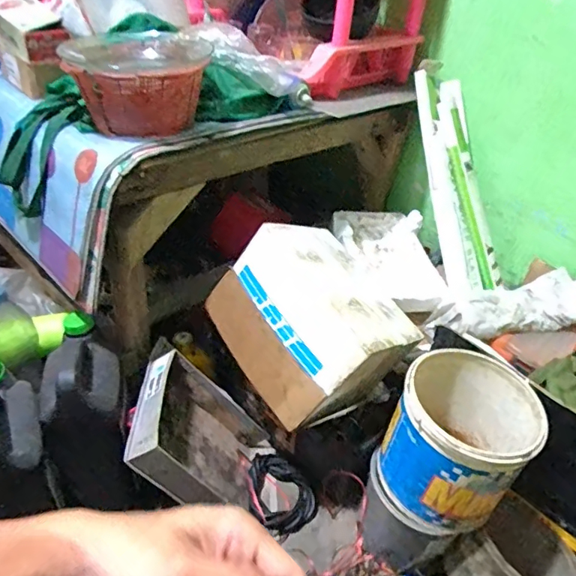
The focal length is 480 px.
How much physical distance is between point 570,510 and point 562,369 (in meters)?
0.205

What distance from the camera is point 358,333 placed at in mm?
675

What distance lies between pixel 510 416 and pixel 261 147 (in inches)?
22.33

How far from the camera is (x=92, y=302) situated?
711mm

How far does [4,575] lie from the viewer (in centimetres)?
25.8

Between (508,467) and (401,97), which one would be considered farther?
(401,97)

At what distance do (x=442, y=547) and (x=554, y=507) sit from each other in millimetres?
179

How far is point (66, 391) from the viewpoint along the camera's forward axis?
670 mm

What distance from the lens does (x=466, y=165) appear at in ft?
3.155

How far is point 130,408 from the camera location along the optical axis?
2.497 ft

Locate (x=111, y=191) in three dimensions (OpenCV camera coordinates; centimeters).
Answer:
(-23.4, -12.8, 62.7)

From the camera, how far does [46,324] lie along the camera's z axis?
34.14 inches

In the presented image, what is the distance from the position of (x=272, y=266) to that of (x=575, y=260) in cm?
61.5

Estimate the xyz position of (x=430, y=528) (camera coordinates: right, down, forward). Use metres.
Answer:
(0.203, 0.344, 0.706)

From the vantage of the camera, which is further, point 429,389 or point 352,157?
point 352,157

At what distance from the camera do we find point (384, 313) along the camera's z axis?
0.771m

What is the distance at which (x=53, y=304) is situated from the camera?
95.2cm

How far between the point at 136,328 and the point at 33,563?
1.825ft

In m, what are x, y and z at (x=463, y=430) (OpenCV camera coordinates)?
(0.291, 0.237, 0.815)

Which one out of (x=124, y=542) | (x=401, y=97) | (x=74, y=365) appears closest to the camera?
(x=124, y=542)

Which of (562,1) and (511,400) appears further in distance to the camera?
(562,1)

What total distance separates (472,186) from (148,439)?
2.457ft

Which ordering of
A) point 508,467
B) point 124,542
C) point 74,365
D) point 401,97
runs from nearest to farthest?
point 124,542 < point 508,467 < point 74,365 < point 401,97
